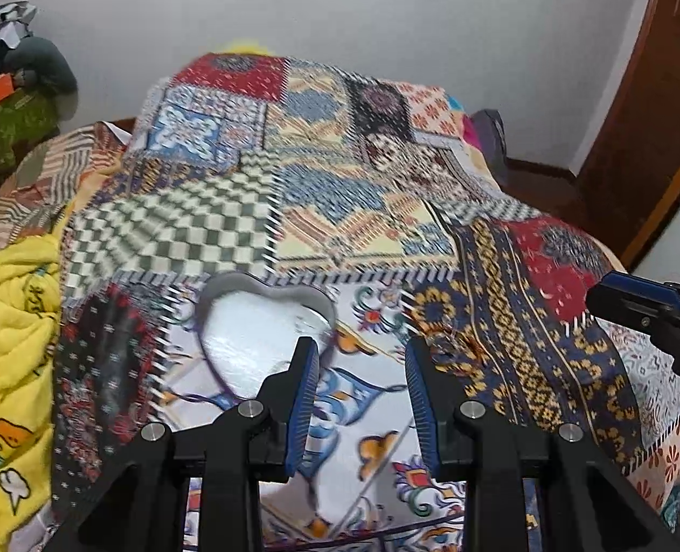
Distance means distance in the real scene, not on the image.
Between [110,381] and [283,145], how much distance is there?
1.523 feet

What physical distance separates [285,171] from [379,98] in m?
0.442

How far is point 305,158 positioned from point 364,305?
0.784 feet

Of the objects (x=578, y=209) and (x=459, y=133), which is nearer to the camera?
(x=459, y=133)

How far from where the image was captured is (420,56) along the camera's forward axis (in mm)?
1227

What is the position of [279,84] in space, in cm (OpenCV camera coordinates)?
(-13.7, -40.8, 61.9)

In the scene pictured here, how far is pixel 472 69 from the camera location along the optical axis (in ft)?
4.209

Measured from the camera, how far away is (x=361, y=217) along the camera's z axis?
1.030 feet

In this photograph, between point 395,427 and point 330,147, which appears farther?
point 330,147

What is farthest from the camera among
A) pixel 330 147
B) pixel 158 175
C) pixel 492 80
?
pixel 492 80

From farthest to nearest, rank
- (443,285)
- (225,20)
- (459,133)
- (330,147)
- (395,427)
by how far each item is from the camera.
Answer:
(225,20) > (459,133) > (330,147) > (443,285) > (395,427)

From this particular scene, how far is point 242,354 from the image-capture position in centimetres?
20.8

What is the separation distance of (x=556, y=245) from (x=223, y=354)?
1.194 ft

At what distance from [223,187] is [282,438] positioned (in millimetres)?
293

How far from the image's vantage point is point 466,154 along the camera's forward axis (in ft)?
2.205

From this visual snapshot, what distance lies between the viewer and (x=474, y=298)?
0.968ft

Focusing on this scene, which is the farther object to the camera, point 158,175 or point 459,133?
point 459,133

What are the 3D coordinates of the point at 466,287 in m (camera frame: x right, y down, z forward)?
(0.119, 0.012, 0.296)

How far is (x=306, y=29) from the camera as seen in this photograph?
1087mm

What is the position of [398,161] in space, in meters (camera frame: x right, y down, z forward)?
(0.108, -0.215, 0.590)

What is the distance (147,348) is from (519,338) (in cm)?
31.9

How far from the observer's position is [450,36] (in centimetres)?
114.8

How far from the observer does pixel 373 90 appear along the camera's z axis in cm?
66.7
